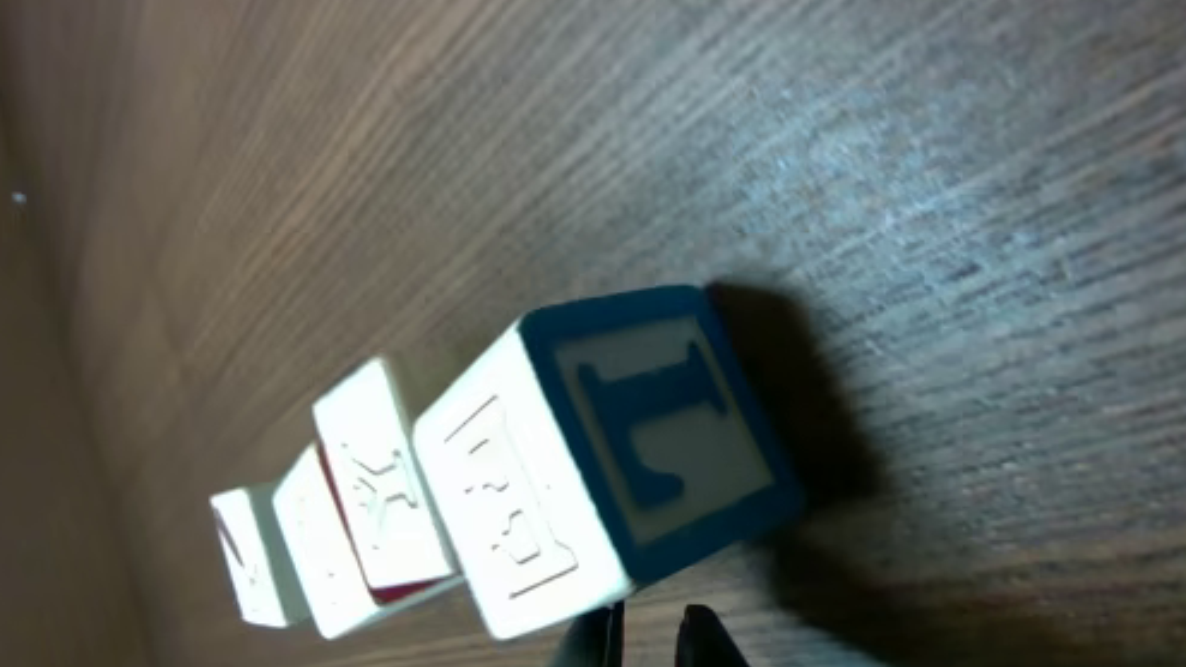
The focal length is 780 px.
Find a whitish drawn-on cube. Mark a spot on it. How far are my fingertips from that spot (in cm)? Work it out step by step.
Where the fingertips would meet: at (645, 641), depth ~ 9.5 cm
Whitish drawn-on cube: at (599, 452), depth ~ 7.7 cm
Forward = object depth - fingertip depth = 7.7 - 9.5 = -1.8 cm
Right of the fingertips ~ -0.5 cm
Down from the fingertips ~ -2.5 cm
Straight-line distance = sqrt(forward**2 + right**2 + down**2) = sqrt((-1.8)**2 + (-0.5)**2 + (-2.5)**2) = 3.1 cm
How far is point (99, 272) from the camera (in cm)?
36.7
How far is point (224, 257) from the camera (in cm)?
23.2
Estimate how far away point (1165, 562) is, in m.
0.068
